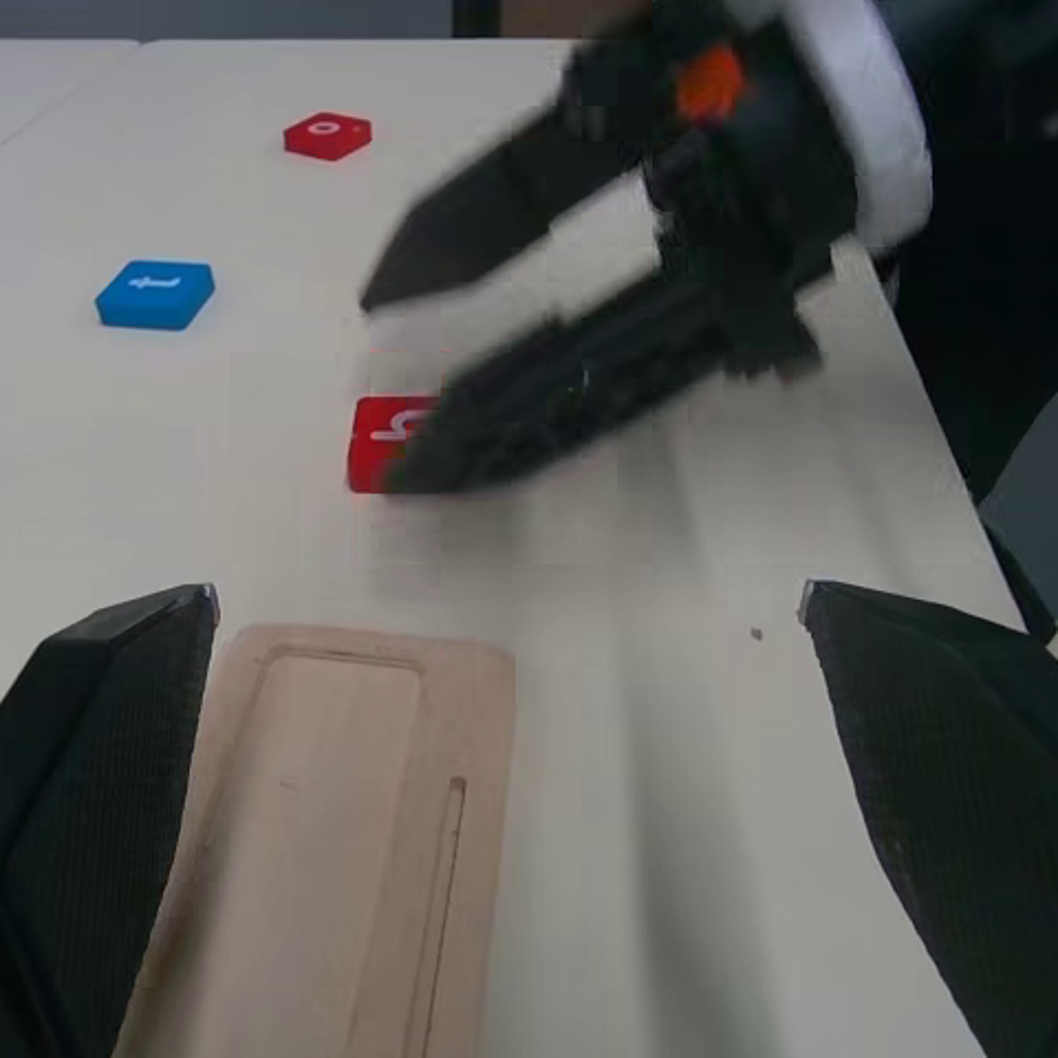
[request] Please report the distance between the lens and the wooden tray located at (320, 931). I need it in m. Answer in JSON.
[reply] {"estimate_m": 0.137}
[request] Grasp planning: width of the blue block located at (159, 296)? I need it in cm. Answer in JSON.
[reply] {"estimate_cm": 3.5}
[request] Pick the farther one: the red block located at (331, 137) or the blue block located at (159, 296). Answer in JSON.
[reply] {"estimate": "red block"}
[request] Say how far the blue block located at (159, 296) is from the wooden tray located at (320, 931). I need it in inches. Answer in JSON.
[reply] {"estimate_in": 8.8}
